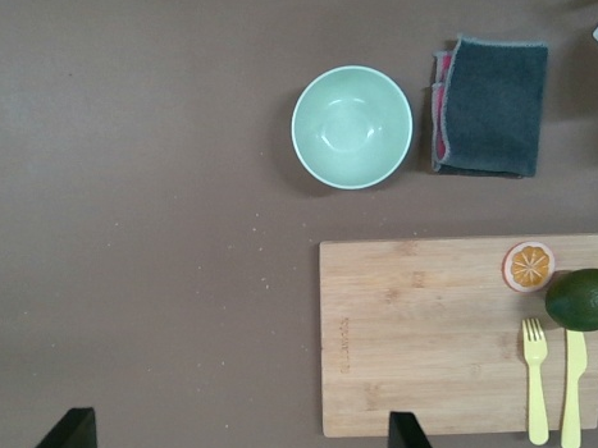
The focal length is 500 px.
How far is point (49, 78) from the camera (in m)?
0.542
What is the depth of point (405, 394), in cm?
58.5
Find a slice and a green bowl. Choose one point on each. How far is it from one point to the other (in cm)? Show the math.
Slice: pixel (528, 266), depth ≈ 55.2 cm
Green bowl: pixel (351, 124), depth ≈ 53.1 cm
Gap in the image plane ≈ 25.3 cm
Depth gap = 55.2 - 53.1 = 2.1 cm
Total distance = sqrt(gap in the image plane^2 + depth gap^2) = sqrt(25.3^2 + 2.1^2) = 25.4 cm
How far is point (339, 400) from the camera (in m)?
0.587
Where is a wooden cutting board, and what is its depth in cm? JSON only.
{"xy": [423, 316], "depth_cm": 56.7}
